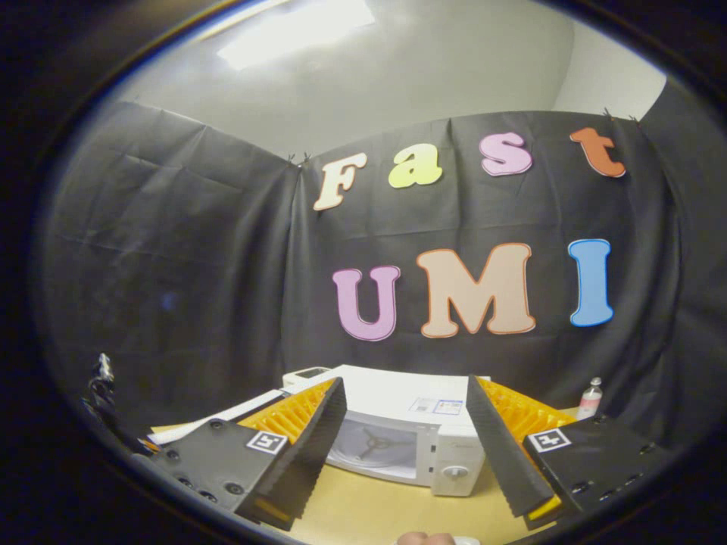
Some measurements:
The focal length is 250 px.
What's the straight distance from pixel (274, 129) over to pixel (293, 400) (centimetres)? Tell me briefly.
It's about 178.9 cm.
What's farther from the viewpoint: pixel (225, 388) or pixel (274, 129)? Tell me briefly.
Farther: pixel (274, 129)
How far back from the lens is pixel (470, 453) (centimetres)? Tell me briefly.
Roughly 23.4 cm from the viewpoint.
